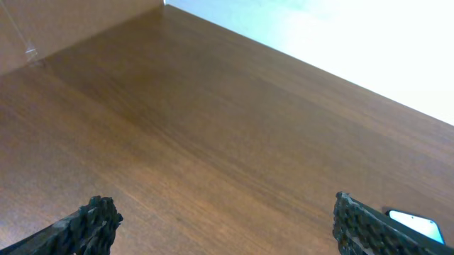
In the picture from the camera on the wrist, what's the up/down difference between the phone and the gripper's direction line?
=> 21.2 cm down.
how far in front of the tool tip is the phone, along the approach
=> Approximately 17.7 cm.
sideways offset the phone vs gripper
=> 29.6 cm right.
